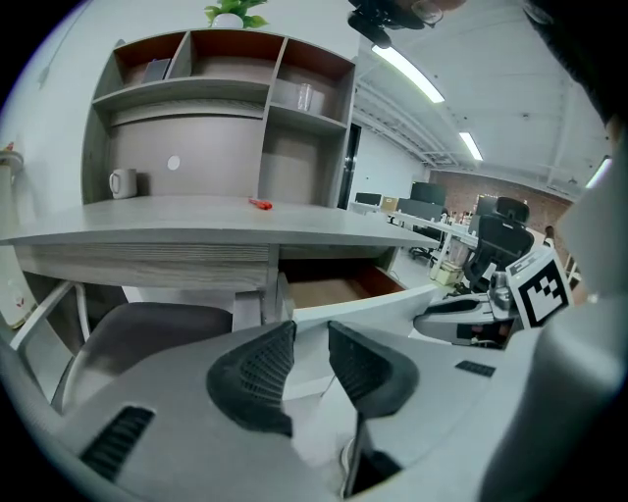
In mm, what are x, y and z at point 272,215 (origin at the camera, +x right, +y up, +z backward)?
(-53, 46, -176)

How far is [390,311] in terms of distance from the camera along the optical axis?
5.35 inches

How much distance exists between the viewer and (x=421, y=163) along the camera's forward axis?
3.70m

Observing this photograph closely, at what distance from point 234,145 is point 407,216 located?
243.1 cm

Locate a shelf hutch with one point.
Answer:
(216, 107)

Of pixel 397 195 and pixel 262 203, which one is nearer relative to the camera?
pixel 262 203

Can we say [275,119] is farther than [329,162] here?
No

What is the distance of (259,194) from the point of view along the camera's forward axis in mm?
476

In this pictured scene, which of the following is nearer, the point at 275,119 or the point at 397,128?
the point at 275,119

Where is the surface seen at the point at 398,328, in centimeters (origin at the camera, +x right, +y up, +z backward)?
(10.3, -9.4, -15.4)

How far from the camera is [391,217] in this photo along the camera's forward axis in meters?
2.81

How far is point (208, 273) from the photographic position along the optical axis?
0.14 m

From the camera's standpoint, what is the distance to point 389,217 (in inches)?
114.69

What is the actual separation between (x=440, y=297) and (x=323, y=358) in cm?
193.0

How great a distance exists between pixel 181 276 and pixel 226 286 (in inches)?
2.06

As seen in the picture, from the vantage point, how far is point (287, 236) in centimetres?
11.7

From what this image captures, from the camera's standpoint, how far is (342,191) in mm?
3384

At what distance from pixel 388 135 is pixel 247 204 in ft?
14.05
